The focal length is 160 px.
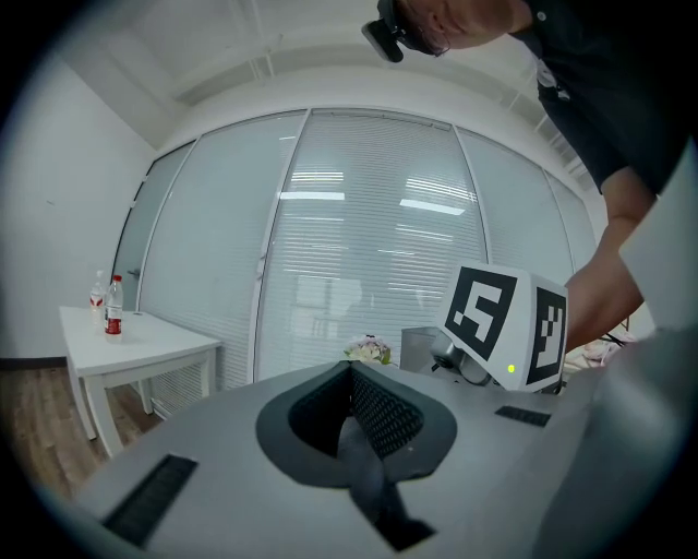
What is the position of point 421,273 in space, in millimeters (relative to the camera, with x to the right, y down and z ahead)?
(327, -34, 717)

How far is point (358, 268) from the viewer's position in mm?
727

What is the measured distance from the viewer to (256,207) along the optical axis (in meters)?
0.765

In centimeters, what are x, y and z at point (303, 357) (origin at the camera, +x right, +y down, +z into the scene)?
(-20.4, 33.8, 67.4)

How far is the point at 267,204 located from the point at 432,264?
2.880 ft

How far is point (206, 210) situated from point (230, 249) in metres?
0.382

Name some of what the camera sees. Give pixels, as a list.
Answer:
- white counter [148,345]

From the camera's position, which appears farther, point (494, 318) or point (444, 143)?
point (444, 143)

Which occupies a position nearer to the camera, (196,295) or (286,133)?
(196,295)

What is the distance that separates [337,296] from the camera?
71.1 cm

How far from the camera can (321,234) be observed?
0.751 metres

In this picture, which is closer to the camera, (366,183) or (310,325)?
(310,325)

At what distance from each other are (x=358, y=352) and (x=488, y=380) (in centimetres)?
44.4

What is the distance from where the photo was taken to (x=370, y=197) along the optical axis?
778mm

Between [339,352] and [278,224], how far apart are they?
2.204ft

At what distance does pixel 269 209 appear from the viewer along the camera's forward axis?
0.760 meters

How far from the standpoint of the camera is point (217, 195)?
0.787 m

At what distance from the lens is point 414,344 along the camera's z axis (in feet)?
1.207
